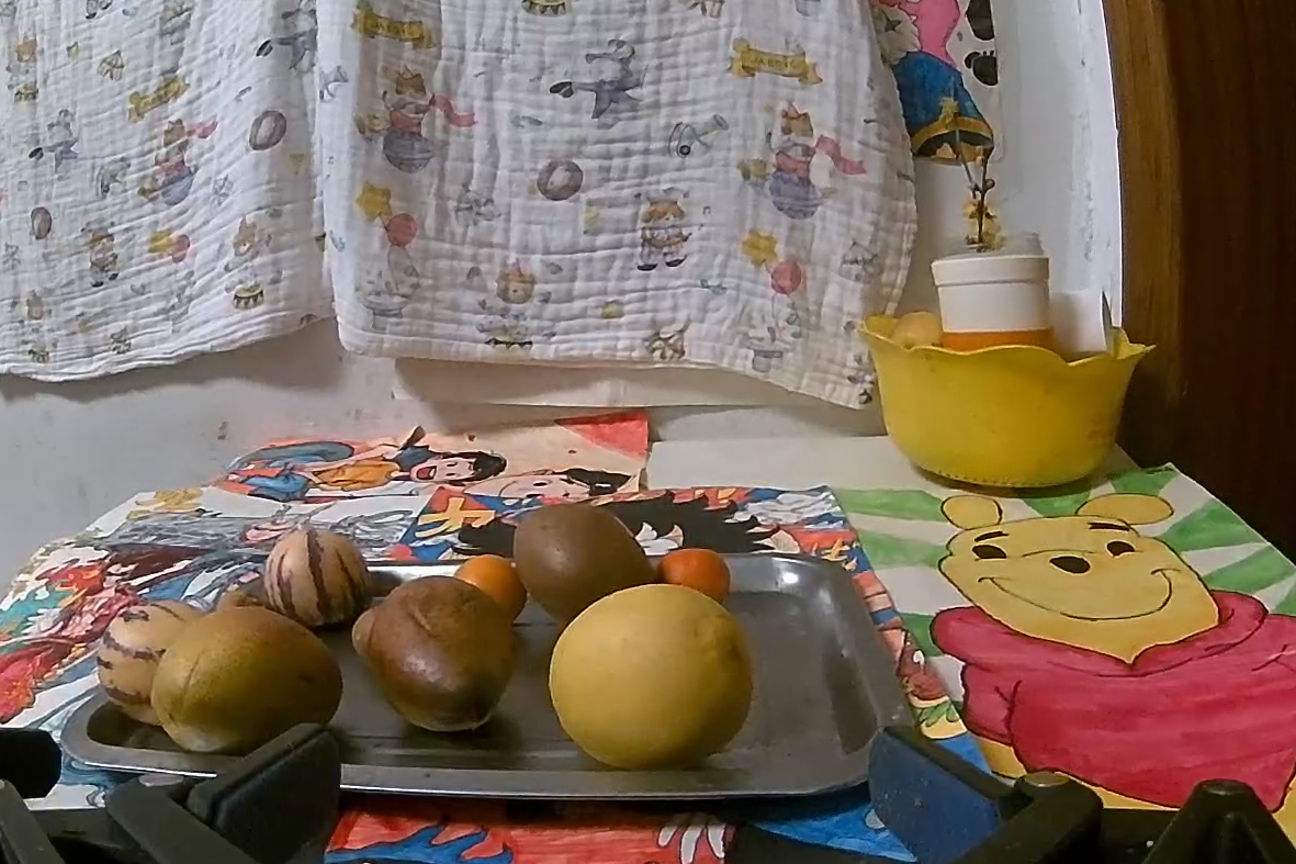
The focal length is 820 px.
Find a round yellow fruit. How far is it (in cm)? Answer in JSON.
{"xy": [652, 671], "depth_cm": 22.4}
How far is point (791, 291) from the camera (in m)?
0.605
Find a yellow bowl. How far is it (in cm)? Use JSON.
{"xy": [1000, 414], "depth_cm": 45.9}
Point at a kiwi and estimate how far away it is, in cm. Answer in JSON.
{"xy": [573, 557], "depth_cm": 33.8}
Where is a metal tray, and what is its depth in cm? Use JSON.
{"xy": [823, 666], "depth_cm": 30.4}
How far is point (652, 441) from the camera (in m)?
0.691
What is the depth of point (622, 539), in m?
0.347
